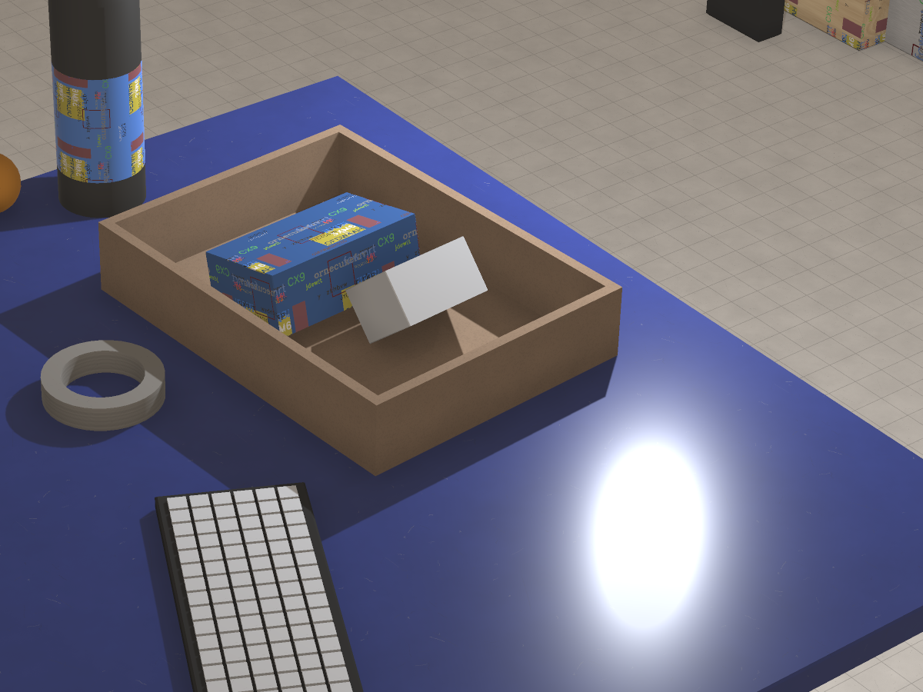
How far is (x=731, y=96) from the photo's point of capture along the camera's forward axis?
4.78m

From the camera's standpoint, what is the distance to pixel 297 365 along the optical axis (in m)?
2.57

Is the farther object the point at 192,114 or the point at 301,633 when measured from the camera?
the point at 192,114

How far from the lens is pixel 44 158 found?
4535mm

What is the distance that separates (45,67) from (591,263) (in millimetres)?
2140

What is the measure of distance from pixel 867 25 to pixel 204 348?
246.9 cm

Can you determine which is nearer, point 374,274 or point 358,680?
point 358,680

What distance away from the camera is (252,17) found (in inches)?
195.40

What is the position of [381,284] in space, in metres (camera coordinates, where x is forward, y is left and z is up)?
(2.658, 0.073, 0.057)

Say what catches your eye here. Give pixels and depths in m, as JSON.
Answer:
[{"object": "box", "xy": [312, 260], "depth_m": 2.676}]

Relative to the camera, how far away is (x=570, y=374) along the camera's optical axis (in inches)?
105.20

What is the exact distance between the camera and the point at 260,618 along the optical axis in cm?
234.0

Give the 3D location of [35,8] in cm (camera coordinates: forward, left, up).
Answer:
(496.6, 72.9, 57.7)

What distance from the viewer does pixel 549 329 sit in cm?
262.1

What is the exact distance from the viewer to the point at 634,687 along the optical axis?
7.571 ft

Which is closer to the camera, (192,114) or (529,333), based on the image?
(529,333)

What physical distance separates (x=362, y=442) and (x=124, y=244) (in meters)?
0.34

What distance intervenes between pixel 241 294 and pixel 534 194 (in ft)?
6.00
